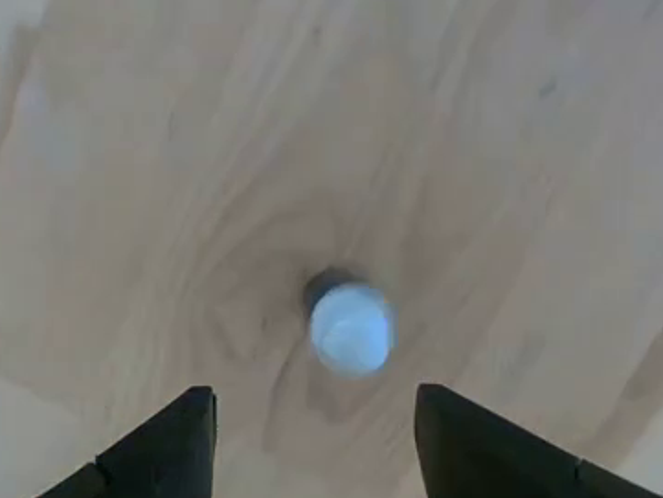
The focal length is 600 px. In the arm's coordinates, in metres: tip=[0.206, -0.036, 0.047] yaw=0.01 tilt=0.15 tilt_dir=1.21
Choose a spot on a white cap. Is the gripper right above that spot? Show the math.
White cap: at (349, 326)
Where the gripper would land: (282, 327)
Offset right in the picture ≈ 0.011 m
Offset up in the picture ≈ 0.009 m
Picture right, in the arm's axes = (cos(yaw), sin(yaw)) = (cos(0.01), sin(0.01)) = (1.000, 0.010)
Picture up, in the arm's axes = (-sin(yaw), cos(yaw)) = (-0.010, 1.000)
Move = offset right × picture right + offset up × picture up = 0.011 × (1.000, 0.010) + 0.009 × (-0.010, 1.000) = (0.011, 0.009) m
New position = tip + move = (0.206, -0.036) + (0.011, 0.009) = (0.217, -0.027) m
Length of the move = √(0.011² + 0.009²) = 0.014 m
Lined up (within 0.02 m)? 0.014 < 0.02, so yes
